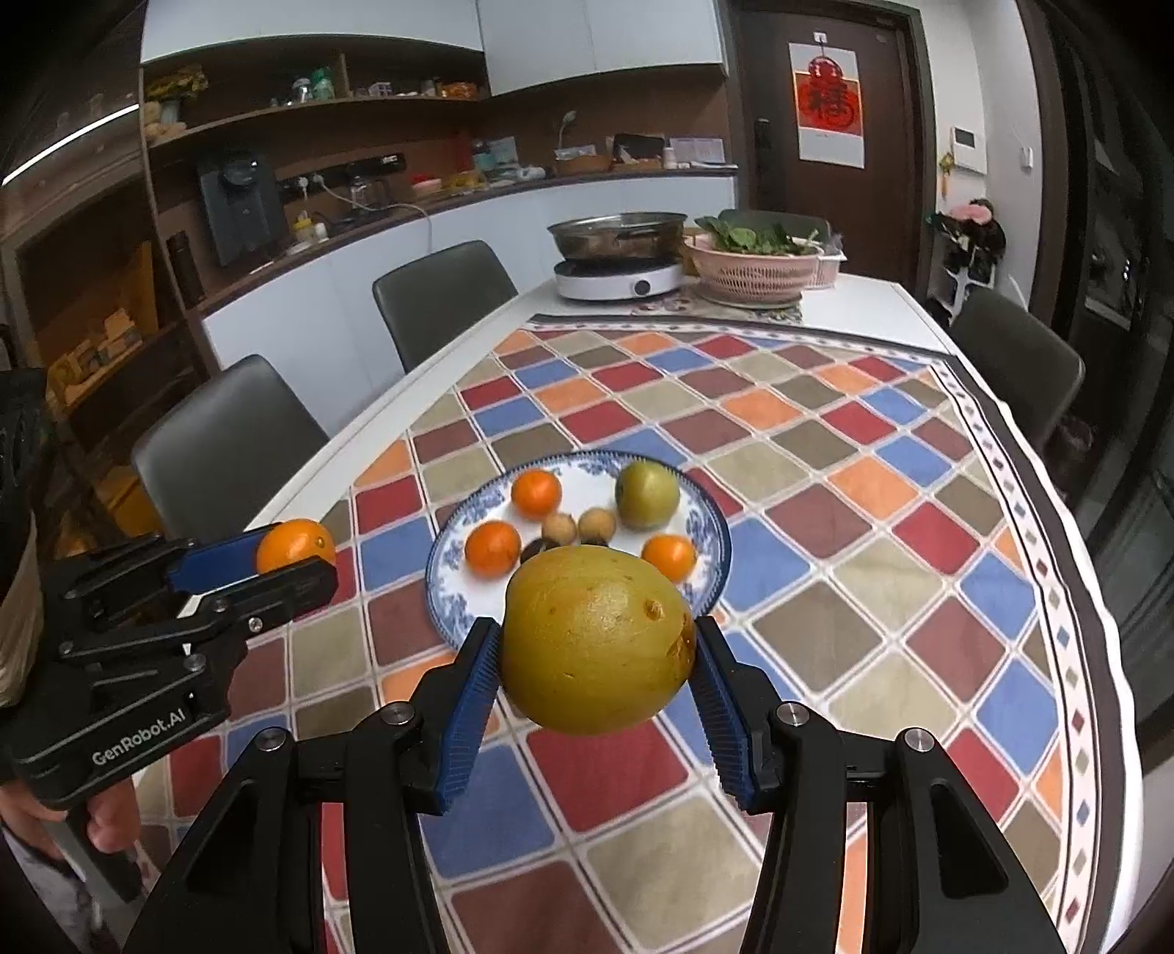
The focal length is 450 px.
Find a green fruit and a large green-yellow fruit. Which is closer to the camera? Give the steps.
Green fruit: at (646, 485), depth ≈ 31.1 cm
Large green-yellow fruit: at (596, 634), depth ≈ 9.9 cm
Comparison: 9.9 < 31.1
Closer to the camera: large green-yellow fruit
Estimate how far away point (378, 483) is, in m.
0.43
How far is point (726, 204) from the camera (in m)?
1.49
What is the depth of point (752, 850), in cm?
16.5
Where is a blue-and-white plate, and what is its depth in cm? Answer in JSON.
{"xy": [458, 597], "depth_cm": 30.0}
